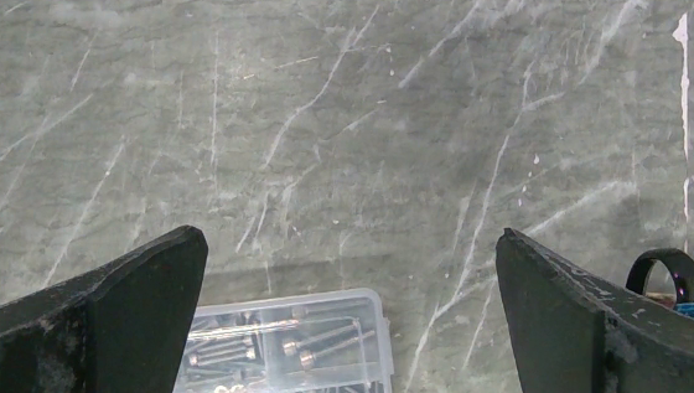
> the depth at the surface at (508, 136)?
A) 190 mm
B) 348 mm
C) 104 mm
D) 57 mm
B) 348 mm
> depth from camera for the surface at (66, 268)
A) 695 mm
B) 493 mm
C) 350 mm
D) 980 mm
C) 350 mm
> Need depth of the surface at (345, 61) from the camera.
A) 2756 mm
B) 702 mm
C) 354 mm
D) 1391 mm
C) 354 mm
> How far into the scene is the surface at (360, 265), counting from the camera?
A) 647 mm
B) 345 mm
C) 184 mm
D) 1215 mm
B) 345 mm
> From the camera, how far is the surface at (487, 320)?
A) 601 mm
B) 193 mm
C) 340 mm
C) 340 mm
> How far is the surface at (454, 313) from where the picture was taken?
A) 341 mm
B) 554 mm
A) 341 mm
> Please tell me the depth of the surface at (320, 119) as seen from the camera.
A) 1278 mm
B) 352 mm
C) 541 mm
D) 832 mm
B) 352 mm
